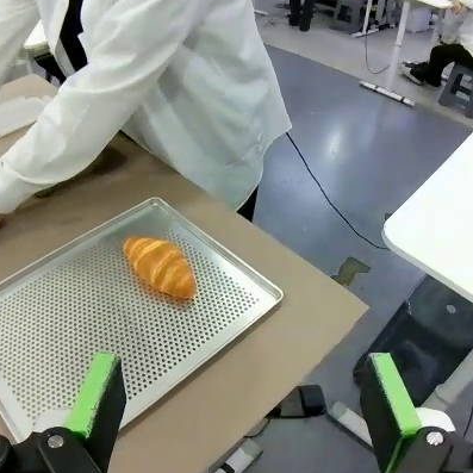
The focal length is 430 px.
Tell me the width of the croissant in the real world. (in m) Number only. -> 0.075
